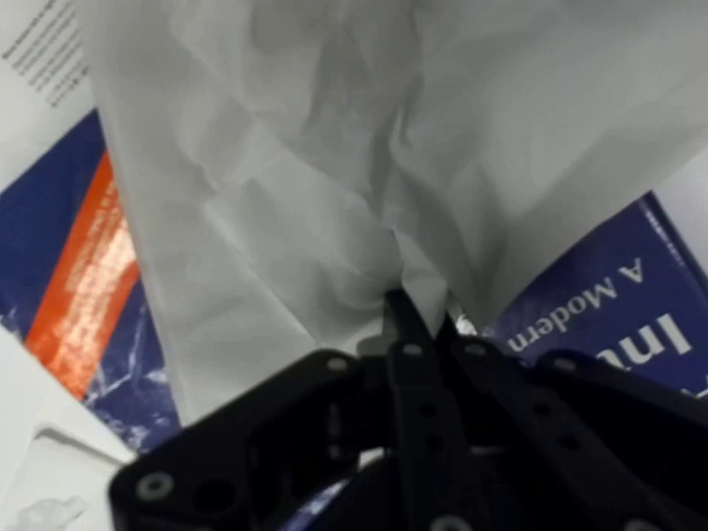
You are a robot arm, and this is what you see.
### nearer the camera? pixel column 74, row 84 or pixel column 342, row 130
The nearer one is pixel column 342, row 130.

### Tell me the distance between the camera and pixel column 150, row 243.
Approximately 15.5 centimetres.

### From where this photo was taken, how far away is pixel column 99, row 327?
16.0 centimetres, roughly.

### how far is pixel column 586, row 327 from pixel column 74, row 84 in real life
~18.7 centimetres

### I want to know how far pixel column 536, row 99 is from the camera.
I'd say 15.1 centimetres.

